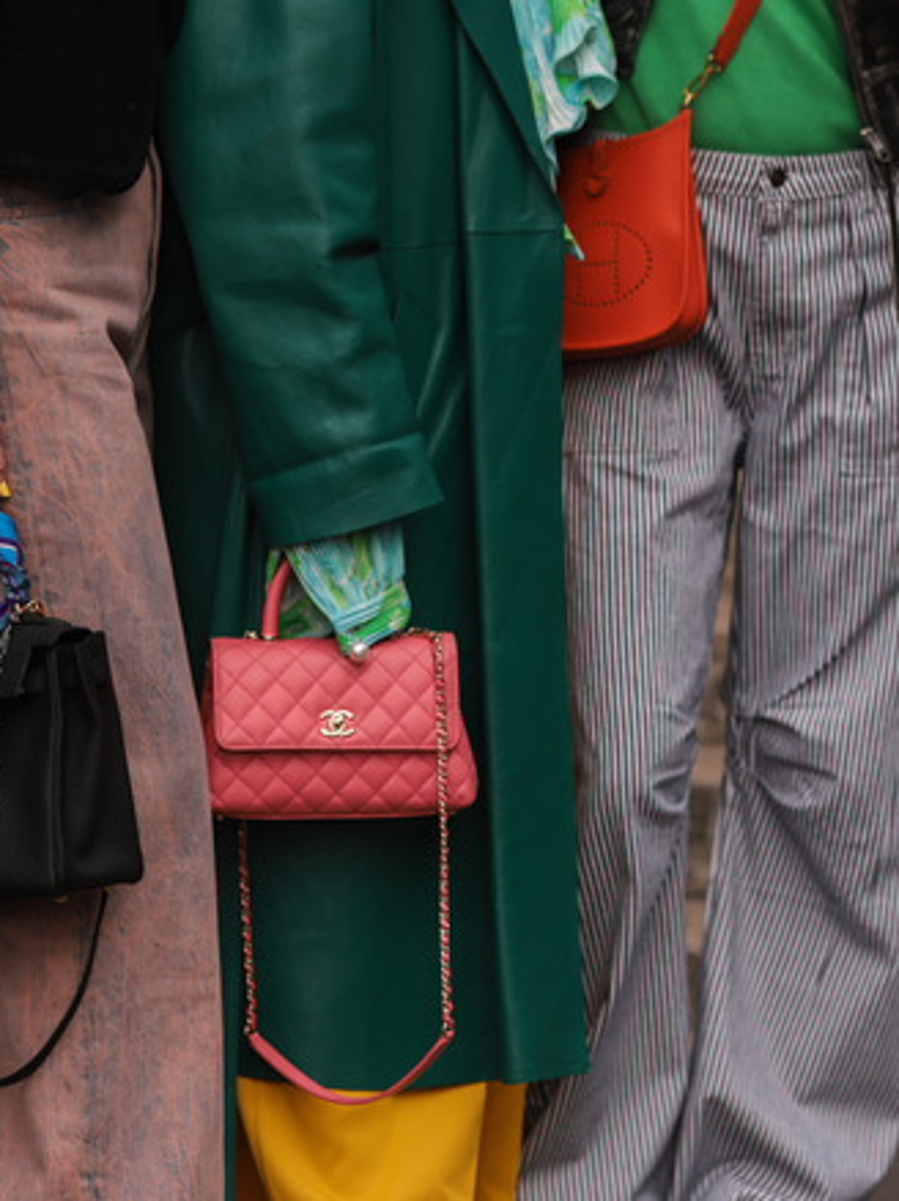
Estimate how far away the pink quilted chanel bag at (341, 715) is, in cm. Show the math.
Opposite edges: (204, 729), (467, 730)
Physical span ≈ 27.7 cm
Span in pixels = √((467 − 204)² + (730 − 729)²) = 263 px
Focal length ≈ 5150 px
Distance = focal length × physical span ÷ span in pixels = 5150 × 27.7 ÷ 263 = 542.4 cm
